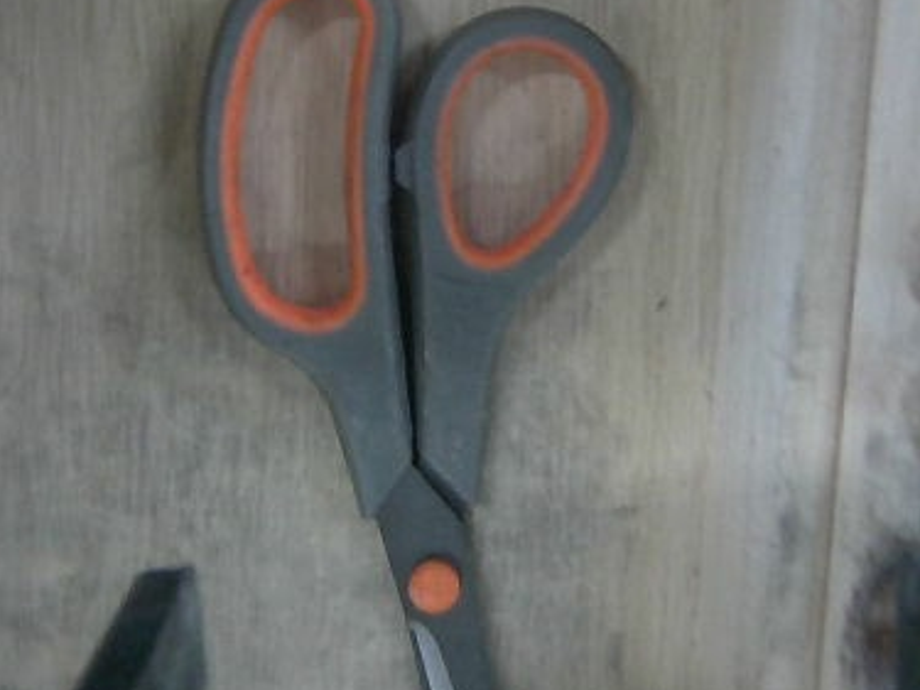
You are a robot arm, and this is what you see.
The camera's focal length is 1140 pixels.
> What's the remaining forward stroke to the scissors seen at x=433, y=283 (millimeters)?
Around 48 millimeters.
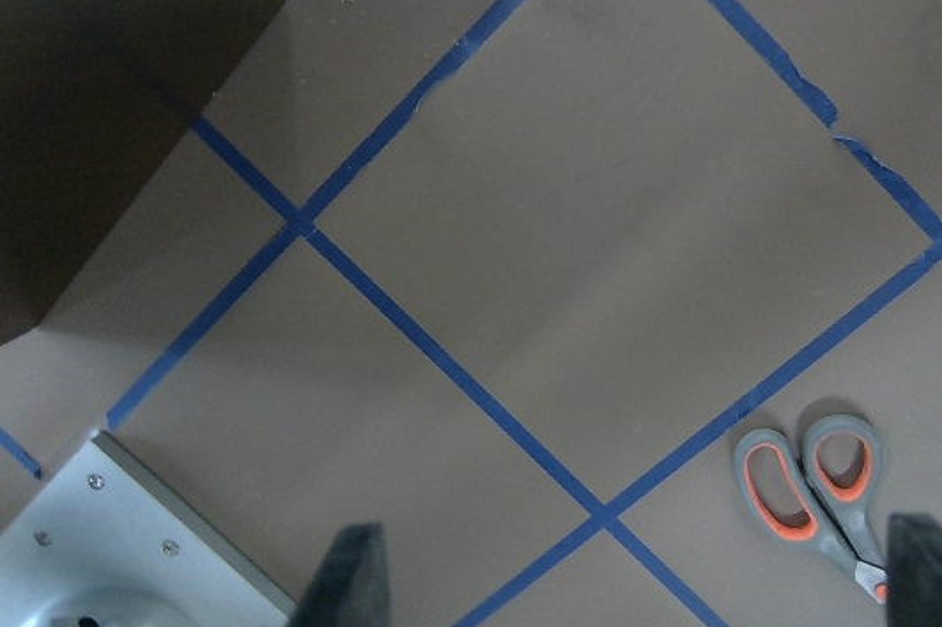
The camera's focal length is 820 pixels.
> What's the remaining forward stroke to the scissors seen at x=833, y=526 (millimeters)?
Around 273 millimeters.
